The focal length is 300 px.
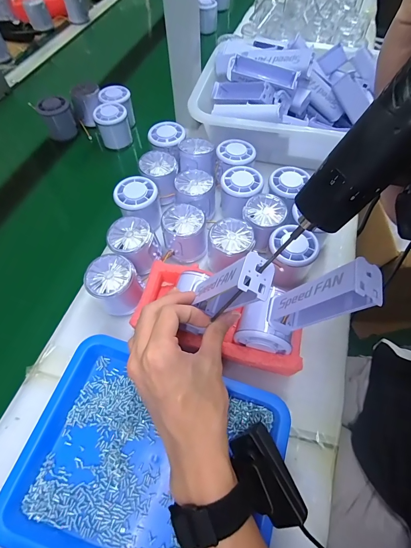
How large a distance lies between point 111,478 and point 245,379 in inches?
6.17

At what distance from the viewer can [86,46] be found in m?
0.86

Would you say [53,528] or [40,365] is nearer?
[53,528]

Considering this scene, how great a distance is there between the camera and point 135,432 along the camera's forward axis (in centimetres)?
29.2

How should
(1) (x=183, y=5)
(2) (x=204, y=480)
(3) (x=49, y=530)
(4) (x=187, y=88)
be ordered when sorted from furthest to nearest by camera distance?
(4) (x=187, y=88) > (1) (x=183, y=5) > (3) (x=49, y=530) > (2) (x=204, y=480)

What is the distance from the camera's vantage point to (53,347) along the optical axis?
13.74 inches

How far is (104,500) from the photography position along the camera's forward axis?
26.6 cm

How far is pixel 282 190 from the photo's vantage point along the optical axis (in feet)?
1.31

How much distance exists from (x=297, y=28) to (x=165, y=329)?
2.387 ft

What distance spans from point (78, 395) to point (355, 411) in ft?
1.33

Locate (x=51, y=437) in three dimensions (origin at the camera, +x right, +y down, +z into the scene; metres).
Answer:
(-0.146, 0.155, 0.286)

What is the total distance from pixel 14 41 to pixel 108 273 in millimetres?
779

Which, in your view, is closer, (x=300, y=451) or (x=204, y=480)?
(x=204, y=480)

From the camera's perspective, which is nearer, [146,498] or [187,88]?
[146,498]

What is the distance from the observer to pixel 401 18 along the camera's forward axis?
0.14 m

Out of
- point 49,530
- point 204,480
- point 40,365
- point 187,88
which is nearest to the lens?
point 204,480

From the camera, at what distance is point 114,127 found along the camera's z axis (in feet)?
1.71

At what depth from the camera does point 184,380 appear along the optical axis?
0.23 metres

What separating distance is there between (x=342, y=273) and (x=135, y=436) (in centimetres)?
24.0

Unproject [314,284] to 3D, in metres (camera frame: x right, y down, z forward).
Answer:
(0.092, 0.009, 0.254)

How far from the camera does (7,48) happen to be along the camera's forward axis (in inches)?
27.41

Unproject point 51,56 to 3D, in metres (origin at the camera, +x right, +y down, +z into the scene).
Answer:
(-0.397, -0.559, 0.777)

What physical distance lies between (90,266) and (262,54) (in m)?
0.41
